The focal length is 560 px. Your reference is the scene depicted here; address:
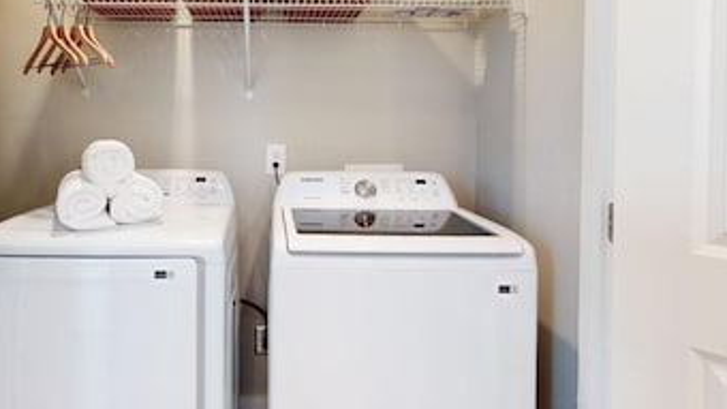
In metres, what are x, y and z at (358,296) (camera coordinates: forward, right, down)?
(1.44, -0.02, 0.22)

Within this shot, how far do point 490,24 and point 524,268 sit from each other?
1.05 metres

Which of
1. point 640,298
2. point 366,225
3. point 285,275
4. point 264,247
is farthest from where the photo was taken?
point 264,247

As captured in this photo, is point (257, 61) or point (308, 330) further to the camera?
point (257, 61)

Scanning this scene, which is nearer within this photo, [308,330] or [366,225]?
[308,330]

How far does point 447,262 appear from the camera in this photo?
4.81 feet

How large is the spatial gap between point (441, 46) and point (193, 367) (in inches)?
58.8

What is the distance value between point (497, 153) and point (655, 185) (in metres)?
1.11

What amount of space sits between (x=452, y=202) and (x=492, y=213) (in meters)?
0.24

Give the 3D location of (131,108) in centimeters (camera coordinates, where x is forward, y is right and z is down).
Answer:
(204, -90, -37)

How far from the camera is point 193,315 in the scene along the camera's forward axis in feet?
4.70

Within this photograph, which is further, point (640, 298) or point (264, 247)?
point (264, 247)

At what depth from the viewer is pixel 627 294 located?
107 cm

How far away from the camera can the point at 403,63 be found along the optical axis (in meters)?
2.21

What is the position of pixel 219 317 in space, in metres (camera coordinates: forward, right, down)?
(1.47, -0.38, 0.29)

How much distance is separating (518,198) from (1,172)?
6.13ft

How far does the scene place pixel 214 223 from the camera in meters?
1.61

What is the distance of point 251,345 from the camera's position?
2254 millimetres

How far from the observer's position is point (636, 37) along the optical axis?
1.00 metres

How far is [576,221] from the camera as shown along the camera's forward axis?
159cm

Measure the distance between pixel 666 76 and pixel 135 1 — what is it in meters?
1.50

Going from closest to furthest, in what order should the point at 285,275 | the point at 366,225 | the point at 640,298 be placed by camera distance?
the point at 640,298, the point at 285,275, the point at 366,225

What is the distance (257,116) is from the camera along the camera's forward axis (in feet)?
7.02
